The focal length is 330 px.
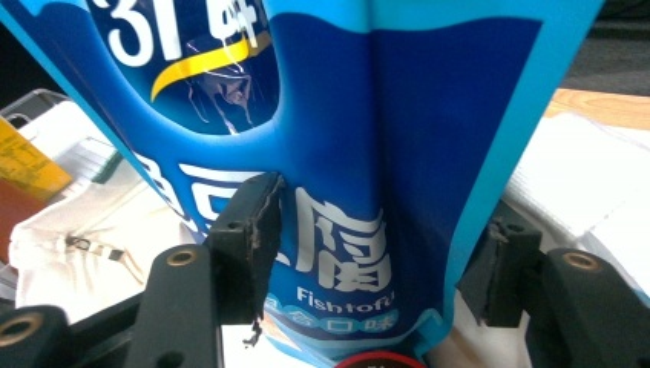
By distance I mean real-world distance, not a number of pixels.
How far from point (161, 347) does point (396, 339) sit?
121mm

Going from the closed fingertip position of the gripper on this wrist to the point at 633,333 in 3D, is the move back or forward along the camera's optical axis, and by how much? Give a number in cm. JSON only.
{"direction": "back", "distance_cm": 6.2}

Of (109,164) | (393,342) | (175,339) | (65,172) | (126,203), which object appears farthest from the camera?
(65,172)

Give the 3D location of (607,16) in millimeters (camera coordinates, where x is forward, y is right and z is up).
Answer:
(1460, 1247, 738)

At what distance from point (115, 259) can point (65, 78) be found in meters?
0.147

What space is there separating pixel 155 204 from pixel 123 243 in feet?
0.147

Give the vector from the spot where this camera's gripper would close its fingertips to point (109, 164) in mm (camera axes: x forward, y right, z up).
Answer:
(74, -130, 17)

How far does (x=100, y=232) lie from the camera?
0.752 feet

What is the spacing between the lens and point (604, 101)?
0.324m

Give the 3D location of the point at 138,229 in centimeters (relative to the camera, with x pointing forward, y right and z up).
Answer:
(23.0, -12.9, -3.2)

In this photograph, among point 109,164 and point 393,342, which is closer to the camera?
point 393,342

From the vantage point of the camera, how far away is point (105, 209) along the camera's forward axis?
0.214 meters

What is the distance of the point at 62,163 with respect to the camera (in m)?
0.423

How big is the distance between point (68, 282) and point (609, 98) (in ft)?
1.572

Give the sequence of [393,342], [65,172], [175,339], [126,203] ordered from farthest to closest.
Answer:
1. [65,172]
2. [126,203]
3. [393,342]
4. [175,339]

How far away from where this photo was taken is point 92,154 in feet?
1.391

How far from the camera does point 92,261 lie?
22.6 centimetres

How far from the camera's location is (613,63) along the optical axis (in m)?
1.252

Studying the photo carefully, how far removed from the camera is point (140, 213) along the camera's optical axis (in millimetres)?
223

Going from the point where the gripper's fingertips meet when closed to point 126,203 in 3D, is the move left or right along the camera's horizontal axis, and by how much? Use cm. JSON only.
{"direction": "left", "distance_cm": 13.7}

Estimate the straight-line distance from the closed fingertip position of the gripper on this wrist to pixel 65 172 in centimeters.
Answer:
40.7

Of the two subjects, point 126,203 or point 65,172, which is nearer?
point 126,203

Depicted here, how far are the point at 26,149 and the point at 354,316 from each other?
1.287ft

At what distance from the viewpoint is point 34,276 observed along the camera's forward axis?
0.193m

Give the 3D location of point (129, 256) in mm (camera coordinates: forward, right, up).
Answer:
(233, -137, -51)

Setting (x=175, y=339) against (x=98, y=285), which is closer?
(x=175, y=339)
